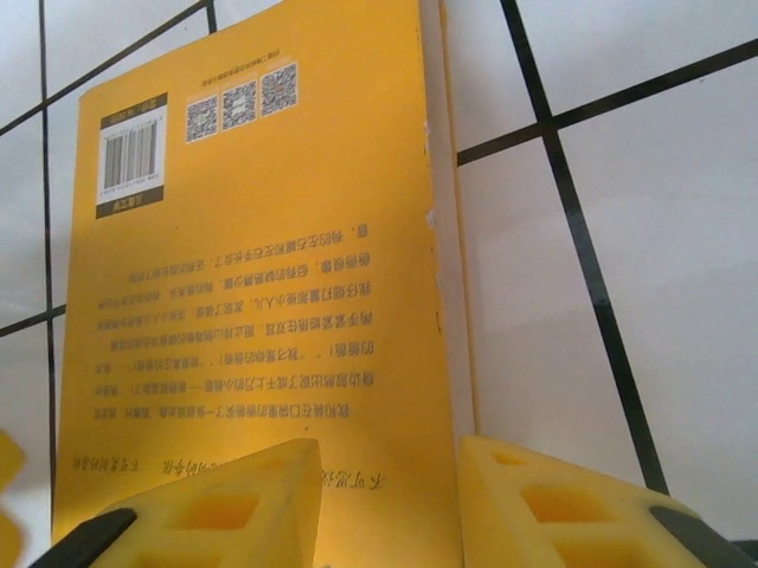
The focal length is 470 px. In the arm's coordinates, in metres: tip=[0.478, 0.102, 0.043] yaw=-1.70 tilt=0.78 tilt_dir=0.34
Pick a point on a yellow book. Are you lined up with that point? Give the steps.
Yellow book: pixel (267, 281)
Going straight down, the gripper lands at: (415, 452)
Gap right in the picture ≈ -0.044 m
Gap up in the picture ≈ 0.045 m
Picture right, in the arm's axes = (cos(yaw), sin(yaw)) = (cos(-1.70), sin(-1.70)) = (-0.129, -0.992)
Picture up, in the arm's axes = (-sin(yaw), cos(yaw)) = (0.992, -0.129)
Move = gap right · picture right + gap up · picture up = -0.044 · (-0.129, -0.992) + 0.045 · (0.992, -0.129) = (0.050, 0.038) m
Goal = tip + move = (0.478, 0.102) + (0.050, 0.038) = (0.528, 0.140) m
Length of the move = √(0.050² + 0.038²) = 0.063 m
Lined up (within 0.02 m)? 0.063 ≥ 0.02, so no
